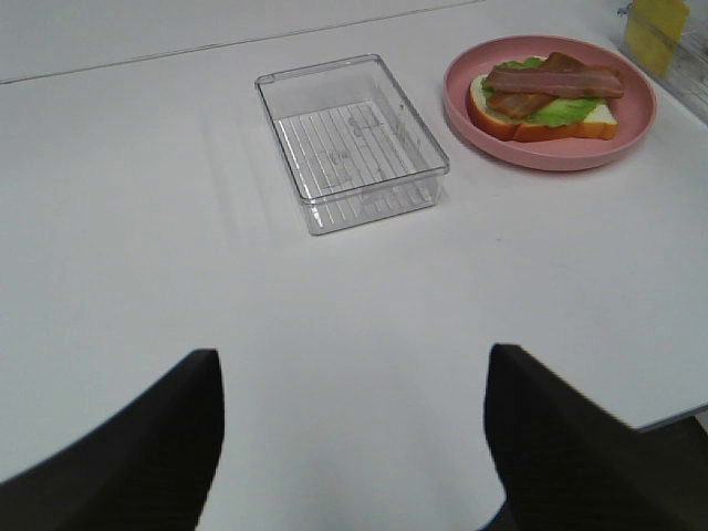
**Question:** what depth is the point at 472,254 at
**Answer:** 0.460 metres

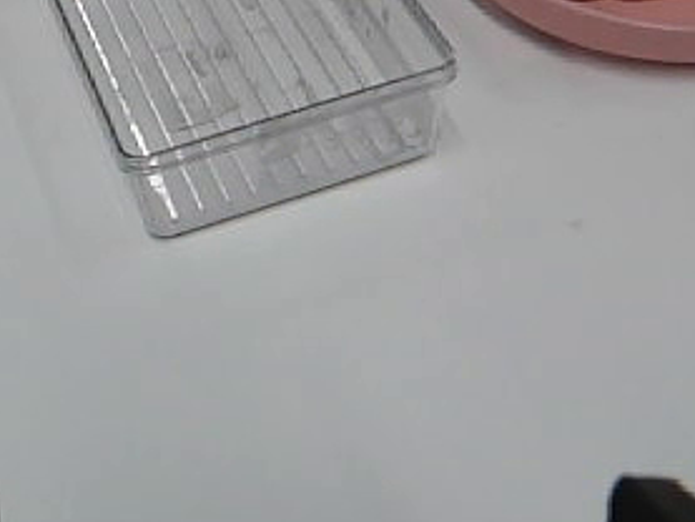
**Question:** what depth is the point at 36,407 at
**Answer:** 0.424 metres

